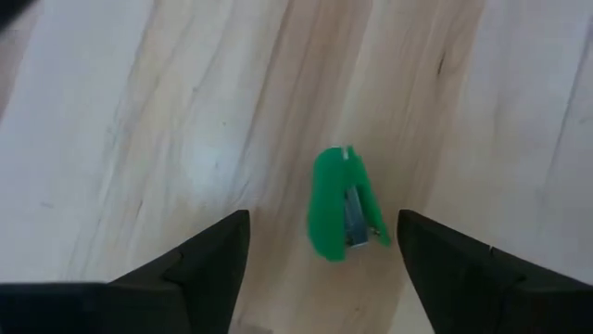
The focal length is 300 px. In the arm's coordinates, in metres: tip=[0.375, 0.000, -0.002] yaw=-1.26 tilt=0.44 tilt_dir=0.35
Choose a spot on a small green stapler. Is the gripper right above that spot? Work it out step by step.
Small green stapler: at (343, 204)
Going straight down, the gripper lands at: (326, 222)
Offset right in the image ≈ 0.005 m
Offset up in the image ≈ 0.007 m
Image right, in the arm's axes = (cos(yaw), sin(yaw)) = (cos(-1.26), sin(-1.26)) = (0.306, -0.952)
Image up, in the arm's axes = (-sin(yaw), cos(yaw)) = (0.952, 0.306)
Move = offset right * image right + offset up * image up = 0.005 * (0.306, -0.952) + 0.007 * (0.952, 0.306) = (0.008, -0.003) m
New position = tip + move = (0.375, 0.000) + (0.008, -0.003) = (0.383, -0.003) m
Distance to move = sqrt(0.008^2 + (-0.003)^2) = 0.009 m
Lined up (within 0.02 m)? 0.009 < 0.02, so yes
